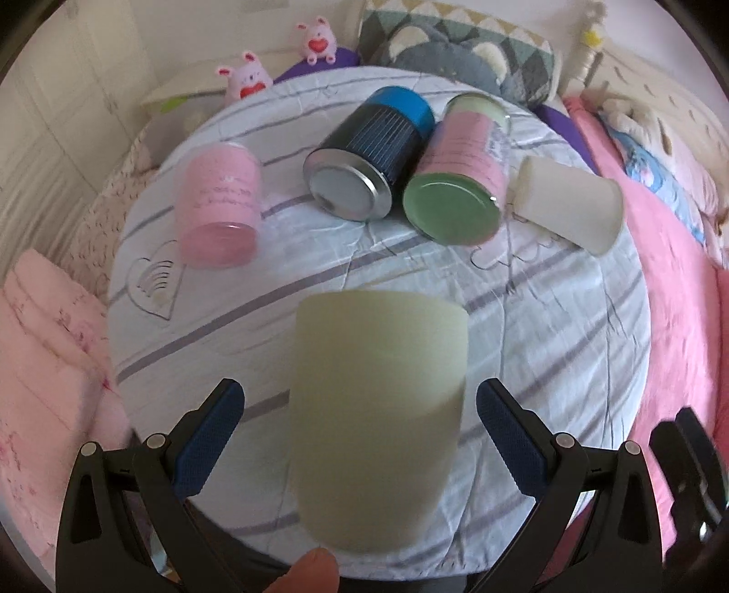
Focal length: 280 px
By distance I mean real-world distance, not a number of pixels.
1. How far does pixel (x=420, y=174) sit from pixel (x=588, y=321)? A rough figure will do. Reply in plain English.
That's roughly 0.17 m.
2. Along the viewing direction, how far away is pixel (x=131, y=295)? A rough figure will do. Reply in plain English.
Roughly 0.17 m.
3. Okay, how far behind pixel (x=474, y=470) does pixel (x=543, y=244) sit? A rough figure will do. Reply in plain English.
Pixel (x=543, y=244) is 0.06 m farther back.
